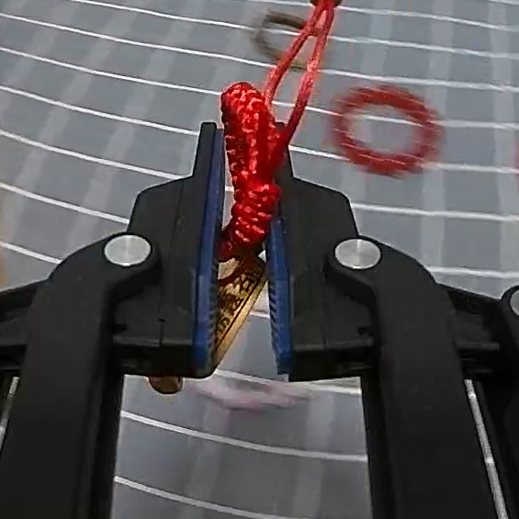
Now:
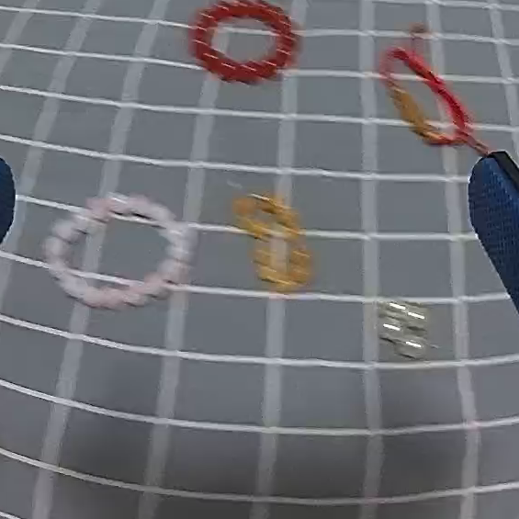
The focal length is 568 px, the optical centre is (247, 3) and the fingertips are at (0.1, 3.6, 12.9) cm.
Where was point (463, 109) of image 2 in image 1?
out of view
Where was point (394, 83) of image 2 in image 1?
out of view
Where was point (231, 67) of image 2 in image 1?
[373, 158]
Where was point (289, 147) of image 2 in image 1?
[438, 245]
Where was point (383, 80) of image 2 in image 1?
out of view
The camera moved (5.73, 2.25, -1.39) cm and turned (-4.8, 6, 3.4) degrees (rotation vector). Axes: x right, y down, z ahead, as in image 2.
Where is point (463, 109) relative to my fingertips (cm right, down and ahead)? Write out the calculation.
Same point in image 1: out of view, so can't triangulate
Depth ≈ 33.2 cm
Right of the camera ≈ 13.5 cm
Down from the camera ≈ 6.7 cm
Offset = (right, down, depth) − fingertips = (13.5, 6.7, 33.2) − (0.1, 3.6, 12.9) = (13.4, 3.1, 20.3) cm
Between the fingers? no
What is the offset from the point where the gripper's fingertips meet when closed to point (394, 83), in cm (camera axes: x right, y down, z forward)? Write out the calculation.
Same point in image 1: out of view, so can't triangulate
Depth ≈ 35.1 cm
Right of the camera ≈ 9.4 cm
Down from the camera ≈ 5.1 cm
Offset = (right, down, depth) − fingertips = (9.4, 5.1, 35.1) − (0.1, 3.6, 12.9) = (9.3, 1.5, 22.2) cm
Between the fingers? no
